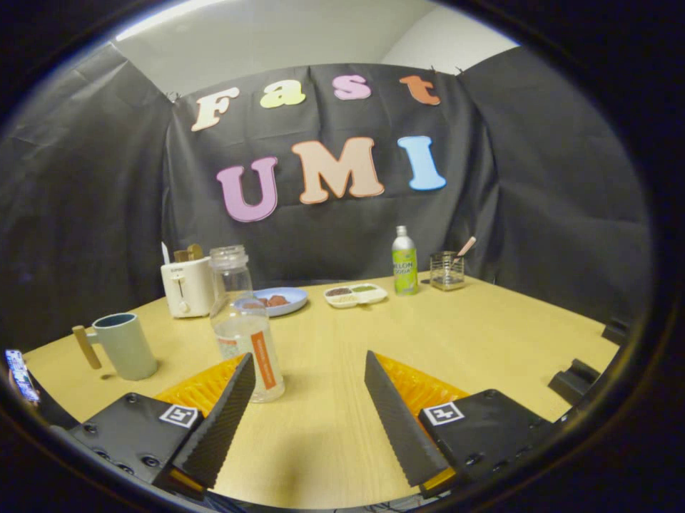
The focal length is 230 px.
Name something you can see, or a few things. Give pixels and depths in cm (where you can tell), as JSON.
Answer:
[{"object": "clear bottle", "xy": [242, 324]}, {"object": "wooden table", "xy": [481, 335], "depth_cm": 31.5}, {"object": "blue plate", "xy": [298, 299]}, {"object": "green soda bottle", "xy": [404, 261], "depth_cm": 56.0}, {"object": "glass holder", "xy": [447, 271]}, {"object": "phone", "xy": [21, 375]}]

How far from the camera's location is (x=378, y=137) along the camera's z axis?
0.901 metres

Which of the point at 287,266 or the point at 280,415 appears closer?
the point at 280,415

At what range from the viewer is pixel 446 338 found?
1.089 ft

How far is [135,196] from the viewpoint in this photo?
2.326 ft

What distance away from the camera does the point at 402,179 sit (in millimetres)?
903

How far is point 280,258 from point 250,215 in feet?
0.830

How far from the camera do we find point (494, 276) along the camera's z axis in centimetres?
84.8

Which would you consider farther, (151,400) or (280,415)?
(280,415)

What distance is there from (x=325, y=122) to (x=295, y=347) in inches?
40.71

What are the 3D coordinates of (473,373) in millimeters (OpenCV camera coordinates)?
(167, 161, 220)

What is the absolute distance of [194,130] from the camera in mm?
914

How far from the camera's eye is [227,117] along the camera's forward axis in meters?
0.911

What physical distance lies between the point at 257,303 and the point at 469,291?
1.753 feet

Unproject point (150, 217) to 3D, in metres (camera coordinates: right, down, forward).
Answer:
(-0.904, -0.229, 0.823)

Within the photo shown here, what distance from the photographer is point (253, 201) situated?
0.929 metres

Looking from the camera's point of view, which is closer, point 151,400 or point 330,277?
point 151,400

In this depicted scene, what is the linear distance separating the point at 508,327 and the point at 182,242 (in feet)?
4.088
